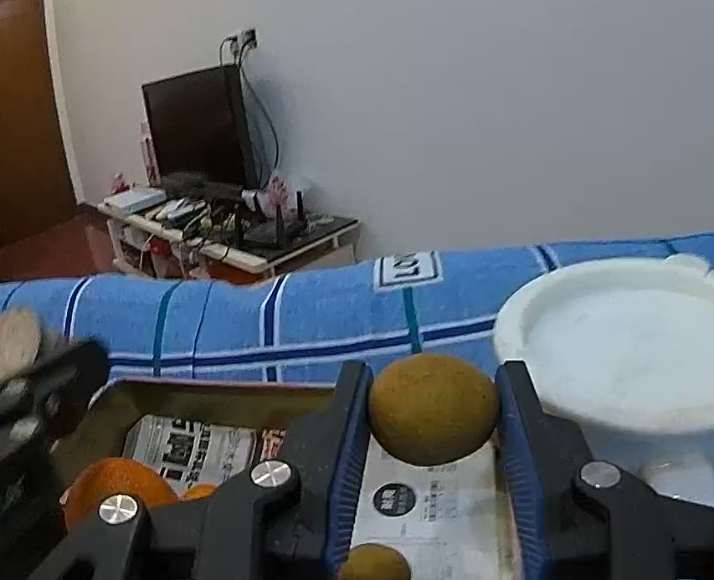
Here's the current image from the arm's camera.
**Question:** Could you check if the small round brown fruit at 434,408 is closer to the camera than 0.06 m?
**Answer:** No

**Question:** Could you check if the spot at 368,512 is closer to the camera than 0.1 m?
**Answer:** No

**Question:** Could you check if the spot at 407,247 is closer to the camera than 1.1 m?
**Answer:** No

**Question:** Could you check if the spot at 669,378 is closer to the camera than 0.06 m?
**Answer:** No

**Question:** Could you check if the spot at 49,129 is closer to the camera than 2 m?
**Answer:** No

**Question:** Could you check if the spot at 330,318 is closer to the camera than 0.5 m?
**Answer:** Yes

